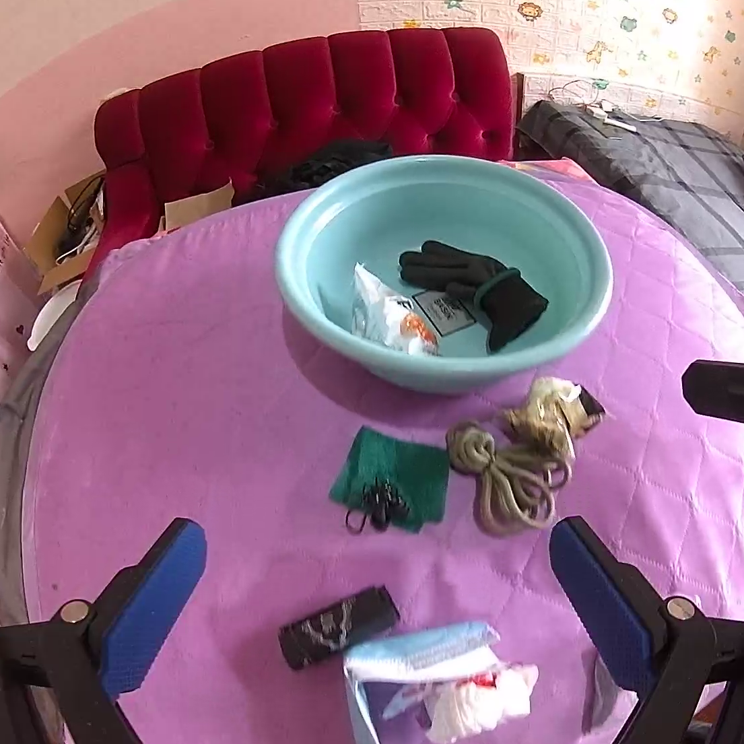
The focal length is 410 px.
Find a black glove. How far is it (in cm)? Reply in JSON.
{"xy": [468, 281], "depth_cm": 35.6}
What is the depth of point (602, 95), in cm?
106.6
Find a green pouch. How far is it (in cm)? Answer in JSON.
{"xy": [388, 475], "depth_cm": 30.1}
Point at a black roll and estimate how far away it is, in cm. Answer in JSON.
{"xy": [338, 623], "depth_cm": 23.4}
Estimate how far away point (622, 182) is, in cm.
87.5
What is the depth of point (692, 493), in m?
0.264
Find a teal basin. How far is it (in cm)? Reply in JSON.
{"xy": [289, 273], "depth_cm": 29.2}
